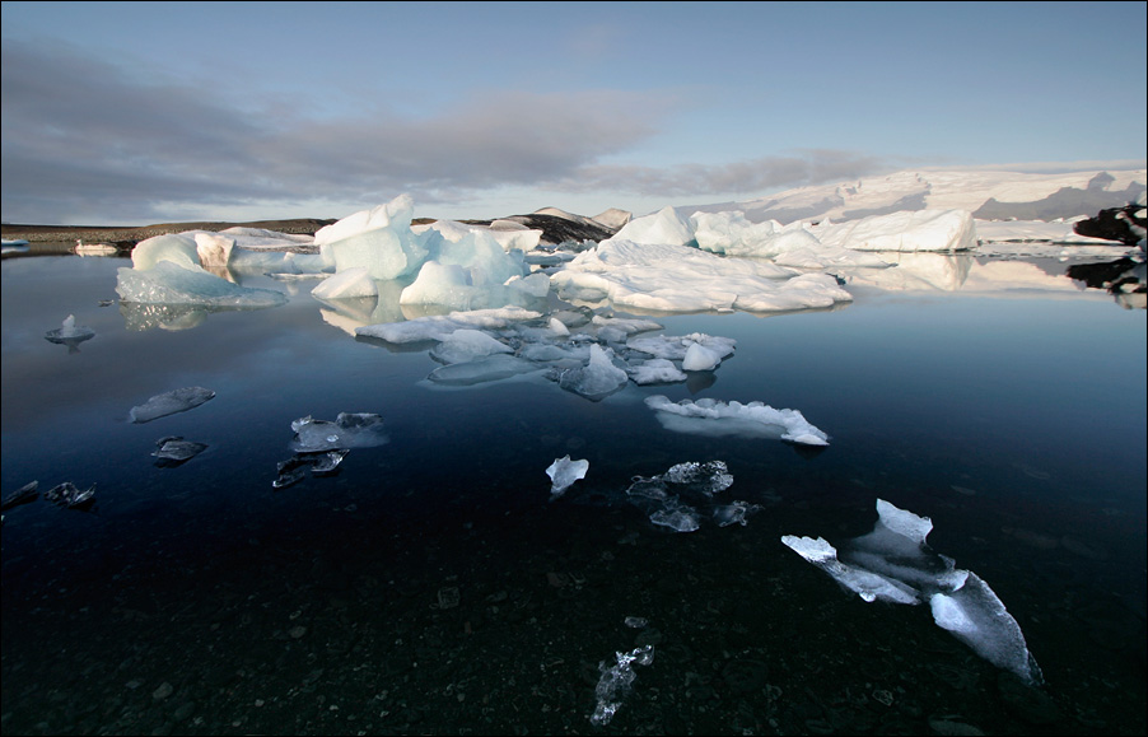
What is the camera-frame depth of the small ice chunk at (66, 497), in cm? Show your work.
Opposite edges: (44, 493), (95, 501)
True size parallel to the image plane ~ 30.2 cm
Size in pixels = sqrt((95 - 44)**2 + (501 - 493)**2) = 52 px
Focal length ~ 510 px
Distance = focal length * true size / size in pixels = 510 * 30.2 / 52 = 296.2 cm
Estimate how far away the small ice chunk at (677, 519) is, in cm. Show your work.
Opposite edges: (649, 519), (698, 519)
True size parallel to the image plane ~ 27.2 cm
Size in pixels = 698 - 649 = 49 px
Distance = focal length * true size / size in pixels = 510 * 27.2 / 49 = 283.1 cm
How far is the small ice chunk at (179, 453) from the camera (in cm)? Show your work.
Opposite edges: (153, 451), (204, 451)
True size parallel to the image plane ~ 36.2 cm
Size in pixels = 204 - 153 = 51 px
Distance = focal length * true size / size in pixels = 510 * 36.2 / 51 = 362.0 cm
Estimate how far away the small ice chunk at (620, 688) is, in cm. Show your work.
Opposite edges: (648, 644), (593, 725)
True size parallel to the image plane ~ 35.3 cm
Size in pixels = sqrt((648 - 593)**2 + (725 - 644)**2) = 98 px
Distance = focal length * true size / size in pixels = 510 * 35.3 / 98 = 183.7 cm
